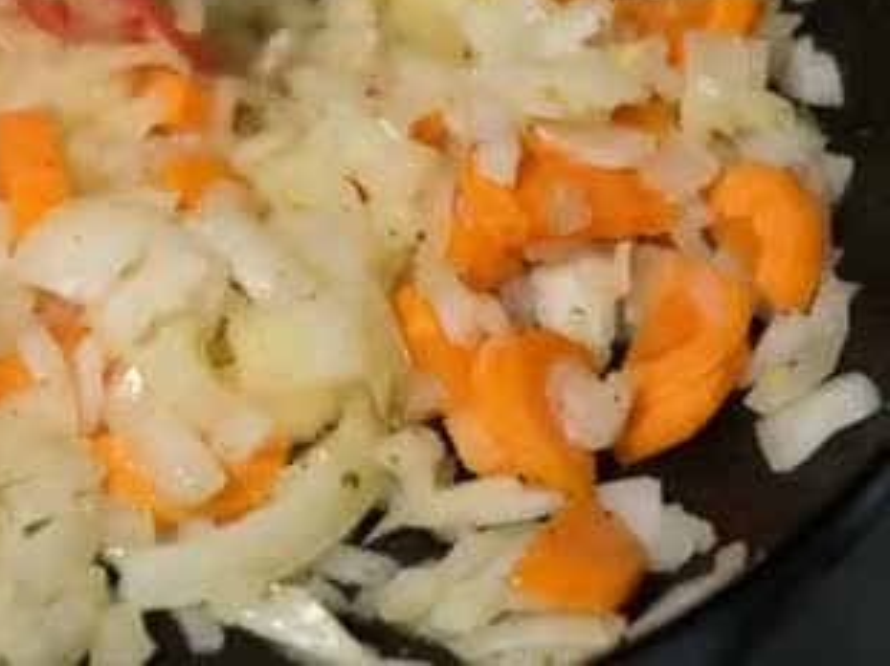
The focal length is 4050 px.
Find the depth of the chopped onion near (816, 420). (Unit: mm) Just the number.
505
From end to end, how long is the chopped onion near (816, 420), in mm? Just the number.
16
